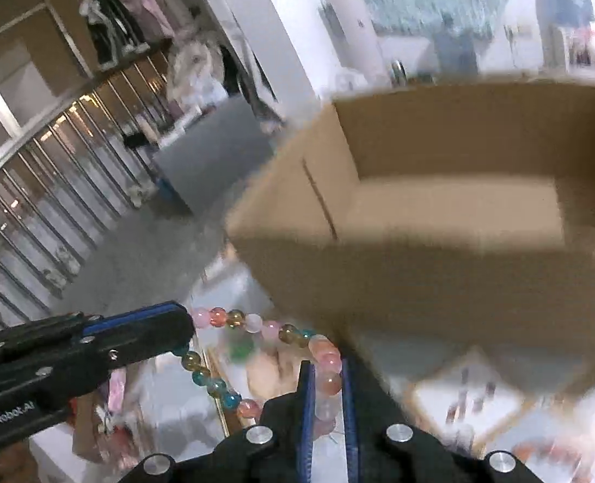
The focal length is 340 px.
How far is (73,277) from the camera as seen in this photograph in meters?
2.068

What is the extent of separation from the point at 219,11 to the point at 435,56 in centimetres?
135.1

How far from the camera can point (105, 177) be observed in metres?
2.247

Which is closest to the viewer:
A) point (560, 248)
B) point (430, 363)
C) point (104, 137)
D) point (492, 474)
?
point (492, 474)

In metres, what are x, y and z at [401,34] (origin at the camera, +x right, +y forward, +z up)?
(0.624, 1.796, 1.368)

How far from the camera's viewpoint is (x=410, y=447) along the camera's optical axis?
0.066 metres

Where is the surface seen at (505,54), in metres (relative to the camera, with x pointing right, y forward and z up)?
(1.237, 1.552, 1.234)

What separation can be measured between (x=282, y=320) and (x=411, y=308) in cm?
13.7

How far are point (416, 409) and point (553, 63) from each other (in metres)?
2.254

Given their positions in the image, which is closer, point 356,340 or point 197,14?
point 356,340

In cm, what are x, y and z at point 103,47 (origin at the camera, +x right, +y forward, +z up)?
(-142.4, 183.8, 146.7)

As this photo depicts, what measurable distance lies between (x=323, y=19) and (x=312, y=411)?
7.668 ft

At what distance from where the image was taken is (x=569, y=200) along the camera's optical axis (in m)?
0.249

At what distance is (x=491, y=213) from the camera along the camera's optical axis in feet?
0.930

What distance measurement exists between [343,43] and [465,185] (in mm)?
2030

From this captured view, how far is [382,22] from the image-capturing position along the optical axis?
70.36 inches

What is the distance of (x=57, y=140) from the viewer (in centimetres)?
191.3

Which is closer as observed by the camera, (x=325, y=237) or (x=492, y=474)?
(x=492, y=474)

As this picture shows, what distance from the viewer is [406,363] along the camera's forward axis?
221 mm

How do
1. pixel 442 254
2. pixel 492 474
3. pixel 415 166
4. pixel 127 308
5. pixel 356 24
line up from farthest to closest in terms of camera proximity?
pixel 356 24 > pixel 127 308 > pixel 415 166 > pixel 442 254 > pixel 492 474

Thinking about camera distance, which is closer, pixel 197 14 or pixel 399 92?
pixel 399 92

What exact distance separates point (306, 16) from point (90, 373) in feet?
7.160

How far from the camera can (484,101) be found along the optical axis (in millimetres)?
272
